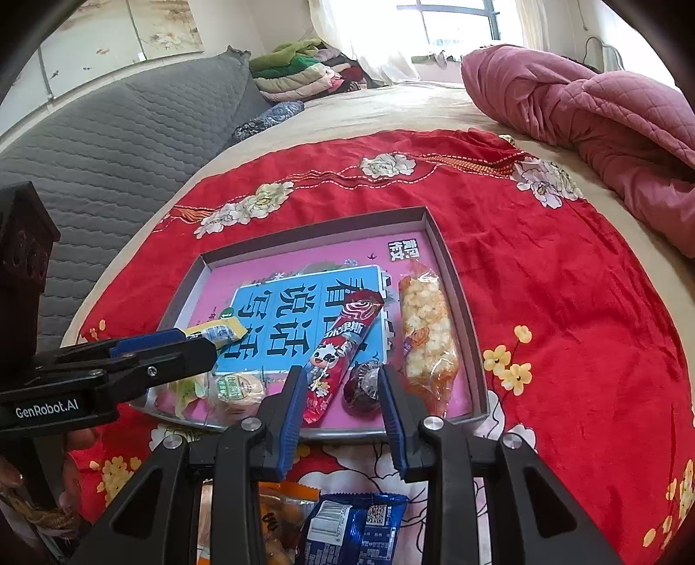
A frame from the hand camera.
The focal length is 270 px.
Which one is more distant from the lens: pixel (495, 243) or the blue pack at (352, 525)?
pixel (495, 243)
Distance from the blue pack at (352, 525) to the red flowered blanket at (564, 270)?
approx. 28.5 centimetres
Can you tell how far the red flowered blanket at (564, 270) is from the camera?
approx. 20.0 centimetres
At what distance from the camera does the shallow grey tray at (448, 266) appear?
approx. 21.4 centimetres
